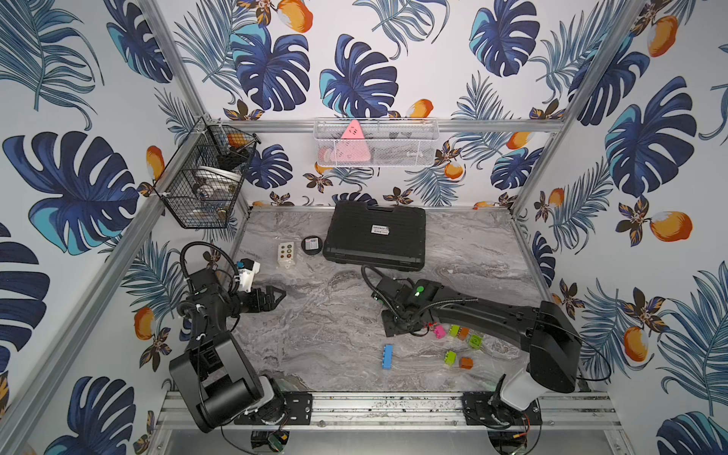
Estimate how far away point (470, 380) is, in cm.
81.4
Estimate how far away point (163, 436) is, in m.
0.724
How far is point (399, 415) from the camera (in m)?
0.755
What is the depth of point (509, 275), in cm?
103.1
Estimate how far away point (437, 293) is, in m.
0.576
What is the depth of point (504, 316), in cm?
48.5
